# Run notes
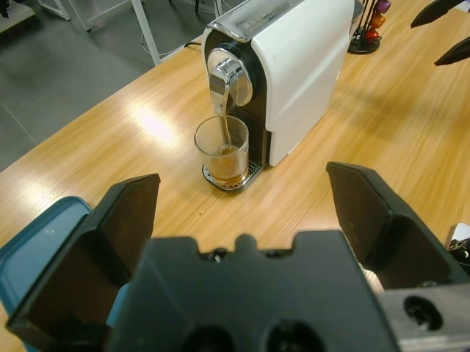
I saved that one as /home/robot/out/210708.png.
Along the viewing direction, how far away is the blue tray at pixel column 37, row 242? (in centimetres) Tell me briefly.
I'd say 34.4 cm.
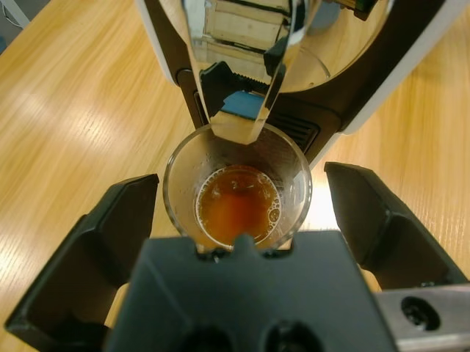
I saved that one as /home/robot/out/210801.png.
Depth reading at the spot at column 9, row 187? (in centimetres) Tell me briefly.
Maybe 21.4 cm.
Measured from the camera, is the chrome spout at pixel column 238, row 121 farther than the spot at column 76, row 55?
no
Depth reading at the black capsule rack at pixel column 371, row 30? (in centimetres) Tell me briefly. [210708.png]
It's about 51.0 cm away.
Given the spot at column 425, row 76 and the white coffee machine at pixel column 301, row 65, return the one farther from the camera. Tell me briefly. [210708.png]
The spot at column 425, row 76 lies farther out.
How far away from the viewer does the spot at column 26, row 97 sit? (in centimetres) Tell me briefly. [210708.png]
176.7 cm or so.
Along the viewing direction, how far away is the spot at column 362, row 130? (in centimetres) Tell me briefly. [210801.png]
Looks like 24.1 cm.
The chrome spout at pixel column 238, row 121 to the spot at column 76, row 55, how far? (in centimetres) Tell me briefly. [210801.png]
Somewhere around 31.9 cm.
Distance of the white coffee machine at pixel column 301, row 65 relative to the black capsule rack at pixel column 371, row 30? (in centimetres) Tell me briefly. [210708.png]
~42.4 cm
